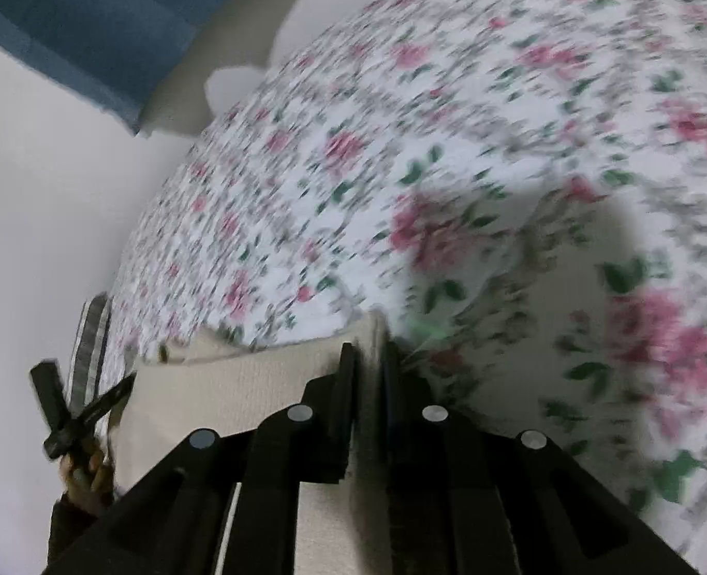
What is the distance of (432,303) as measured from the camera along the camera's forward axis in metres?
0.120

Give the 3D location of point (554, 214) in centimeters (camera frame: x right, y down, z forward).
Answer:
(7.2, -2.6, 9.7)

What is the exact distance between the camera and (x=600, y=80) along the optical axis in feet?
0.302

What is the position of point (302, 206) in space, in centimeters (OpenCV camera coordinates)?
(-3.4, -5.3, 20.7)

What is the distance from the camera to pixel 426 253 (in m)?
0.130

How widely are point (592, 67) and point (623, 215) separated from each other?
0.295 ft

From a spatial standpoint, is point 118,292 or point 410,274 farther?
point 118,292

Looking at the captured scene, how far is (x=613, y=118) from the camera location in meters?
0.086

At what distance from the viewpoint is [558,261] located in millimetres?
92

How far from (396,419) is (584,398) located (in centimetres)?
5.7

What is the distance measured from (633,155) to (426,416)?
0.120m

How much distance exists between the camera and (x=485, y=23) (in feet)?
0.490

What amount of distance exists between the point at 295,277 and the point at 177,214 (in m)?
0.363

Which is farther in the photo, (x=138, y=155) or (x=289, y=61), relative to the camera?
(x=138, y=155)

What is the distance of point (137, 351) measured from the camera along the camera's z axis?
0.375 metres

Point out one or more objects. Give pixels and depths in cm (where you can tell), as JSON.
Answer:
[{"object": "checked cloth", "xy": [90, 343]}, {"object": "sweater", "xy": [248, 384], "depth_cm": 17.0}]

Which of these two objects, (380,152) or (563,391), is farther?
(380,152)

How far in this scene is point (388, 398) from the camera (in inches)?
3.42
